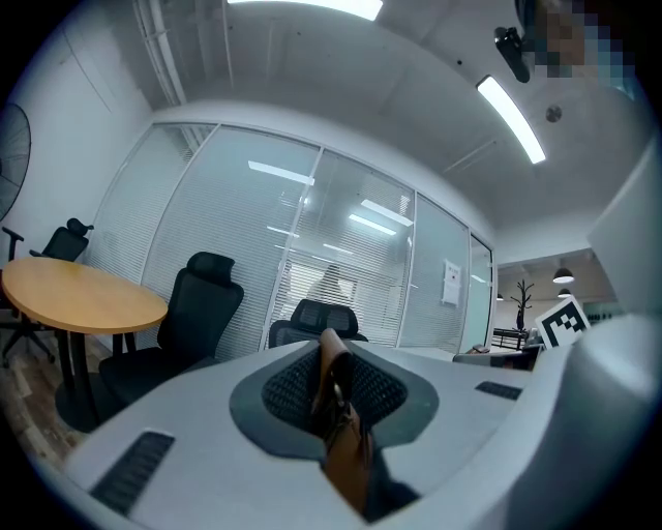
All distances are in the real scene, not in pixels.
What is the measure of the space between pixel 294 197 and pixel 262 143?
667 mm

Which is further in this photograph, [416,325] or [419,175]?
[419,175]

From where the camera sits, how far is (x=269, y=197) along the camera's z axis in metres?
1.112

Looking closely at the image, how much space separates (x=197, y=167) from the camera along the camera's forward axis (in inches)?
38.12

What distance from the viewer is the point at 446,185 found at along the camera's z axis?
70.00 inches

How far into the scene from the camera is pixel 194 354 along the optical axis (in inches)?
25.31

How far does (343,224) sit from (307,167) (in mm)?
608

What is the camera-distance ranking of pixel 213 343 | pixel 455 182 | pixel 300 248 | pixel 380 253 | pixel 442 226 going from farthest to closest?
pixel 455 182, pixel 442 226, pixel 380 253, pixel 300 248, pixel 213 343

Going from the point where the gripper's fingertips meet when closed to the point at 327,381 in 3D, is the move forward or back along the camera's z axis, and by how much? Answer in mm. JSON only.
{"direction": "back", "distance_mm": 20}

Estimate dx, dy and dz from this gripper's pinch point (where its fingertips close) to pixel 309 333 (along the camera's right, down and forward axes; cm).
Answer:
(-11.0, 30.3, 65.2)

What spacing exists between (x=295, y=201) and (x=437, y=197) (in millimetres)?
1736

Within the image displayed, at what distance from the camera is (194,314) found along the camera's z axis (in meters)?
0.739

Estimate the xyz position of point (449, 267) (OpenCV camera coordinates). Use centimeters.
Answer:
(137.5, 3.3, 153.9)

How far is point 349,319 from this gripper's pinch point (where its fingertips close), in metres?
0.761

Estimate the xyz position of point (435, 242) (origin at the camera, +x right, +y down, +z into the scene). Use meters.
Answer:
(1.173, -0.242, 1.522)

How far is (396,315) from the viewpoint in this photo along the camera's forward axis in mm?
1268

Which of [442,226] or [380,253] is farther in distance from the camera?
[442,226]

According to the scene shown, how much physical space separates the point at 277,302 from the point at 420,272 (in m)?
1.308

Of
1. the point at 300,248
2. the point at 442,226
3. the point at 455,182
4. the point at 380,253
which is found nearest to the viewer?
the point at 300,248

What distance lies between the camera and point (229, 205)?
3.349 feet

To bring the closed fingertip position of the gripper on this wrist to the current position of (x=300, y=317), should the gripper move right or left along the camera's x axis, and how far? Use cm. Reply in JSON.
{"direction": "left", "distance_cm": 15.7}

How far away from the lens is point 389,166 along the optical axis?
1498 mm

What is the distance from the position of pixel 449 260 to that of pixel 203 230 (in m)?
2.402

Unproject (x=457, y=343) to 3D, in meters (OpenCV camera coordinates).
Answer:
(1.553, 0.953, 1.463)

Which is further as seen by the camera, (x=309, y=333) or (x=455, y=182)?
(x=455, y=182)

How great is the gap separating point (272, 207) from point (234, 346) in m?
1.046

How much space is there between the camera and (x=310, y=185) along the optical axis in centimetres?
121.3
